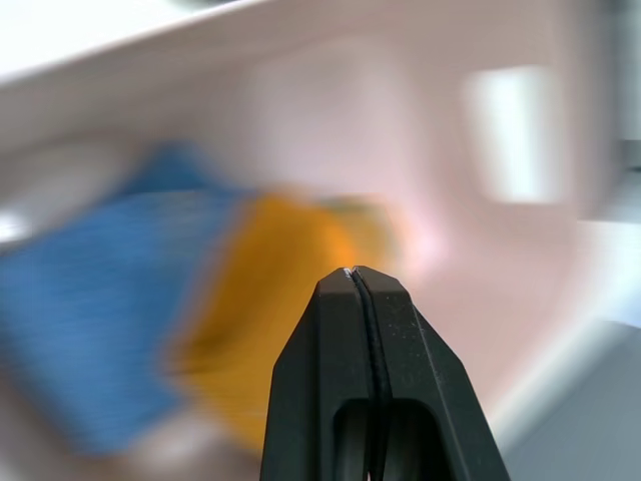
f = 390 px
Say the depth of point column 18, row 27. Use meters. 0.130 meters
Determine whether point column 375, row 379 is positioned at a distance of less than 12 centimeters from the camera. yes
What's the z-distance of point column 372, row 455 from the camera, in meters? 0.062 meters
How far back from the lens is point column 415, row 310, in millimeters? 72 millimeters
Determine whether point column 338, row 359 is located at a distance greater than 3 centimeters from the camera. yes
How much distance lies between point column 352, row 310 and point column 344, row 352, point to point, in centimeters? 1.0 centimeters
